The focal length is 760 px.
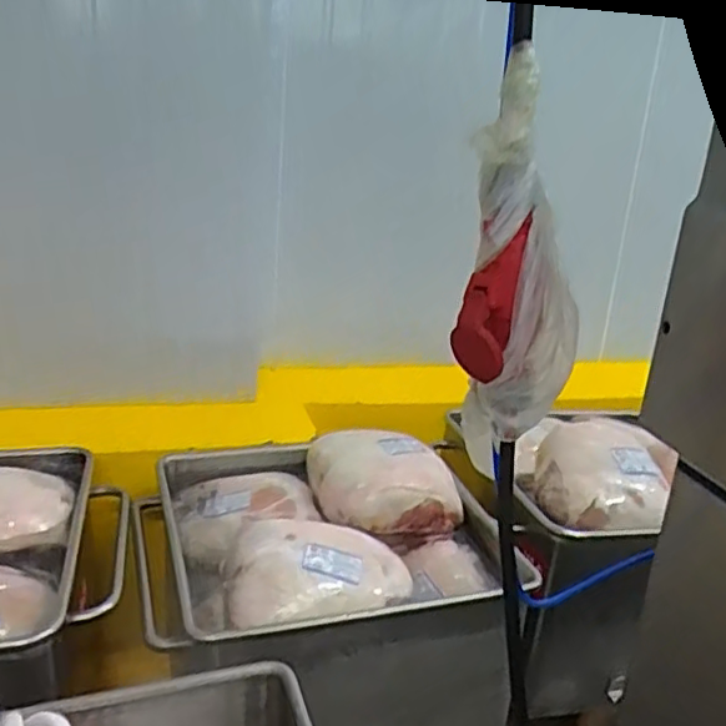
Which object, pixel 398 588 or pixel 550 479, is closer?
pixel 398 588

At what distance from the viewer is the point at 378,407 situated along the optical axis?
2.122 meters

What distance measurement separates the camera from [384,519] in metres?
1.563

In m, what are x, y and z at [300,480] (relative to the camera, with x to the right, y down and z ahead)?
(-0.145, 0.272, 1.749)

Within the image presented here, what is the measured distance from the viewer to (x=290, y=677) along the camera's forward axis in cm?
111.1

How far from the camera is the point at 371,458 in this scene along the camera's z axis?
5.357 ft

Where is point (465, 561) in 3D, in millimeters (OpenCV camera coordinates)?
(205, 397, 1510)

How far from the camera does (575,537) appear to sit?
59.96 inches

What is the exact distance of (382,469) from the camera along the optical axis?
5.308ft

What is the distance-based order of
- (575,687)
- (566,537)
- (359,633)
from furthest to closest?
(575,687) > (566,537) > (359,633)

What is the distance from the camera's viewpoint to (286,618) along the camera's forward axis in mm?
1259

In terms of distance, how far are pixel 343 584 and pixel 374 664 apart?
0.154 meters

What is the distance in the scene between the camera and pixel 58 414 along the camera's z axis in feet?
5.987

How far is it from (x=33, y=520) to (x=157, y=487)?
418mm

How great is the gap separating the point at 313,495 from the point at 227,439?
1.639 ft

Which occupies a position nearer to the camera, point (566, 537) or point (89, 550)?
point (566, 537)

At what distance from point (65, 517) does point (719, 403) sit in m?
1.187

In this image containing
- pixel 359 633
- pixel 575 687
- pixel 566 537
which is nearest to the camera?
pixel 359 633

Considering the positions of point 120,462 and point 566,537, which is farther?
point 120,462

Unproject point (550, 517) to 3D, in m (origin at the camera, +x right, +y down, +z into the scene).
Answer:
(0.385, 0.316, 1.553)

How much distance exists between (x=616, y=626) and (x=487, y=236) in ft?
4.027

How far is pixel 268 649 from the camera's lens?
1.241 meters

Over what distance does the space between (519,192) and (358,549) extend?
91.2 cm
